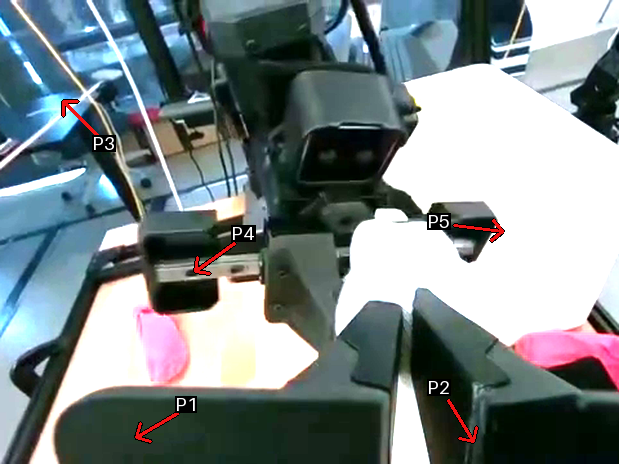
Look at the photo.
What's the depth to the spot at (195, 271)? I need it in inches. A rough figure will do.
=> 8
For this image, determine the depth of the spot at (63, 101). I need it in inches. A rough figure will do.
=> 93
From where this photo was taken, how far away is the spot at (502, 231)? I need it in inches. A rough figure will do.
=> 13
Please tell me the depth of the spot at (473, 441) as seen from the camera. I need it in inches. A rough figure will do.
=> 2
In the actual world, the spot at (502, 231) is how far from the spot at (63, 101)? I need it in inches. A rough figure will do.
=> 102
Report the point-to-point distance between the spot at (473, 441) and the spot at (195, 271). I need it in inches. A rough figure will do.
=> 7
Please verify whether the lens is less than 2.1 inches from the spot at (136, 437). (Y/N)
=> Y.
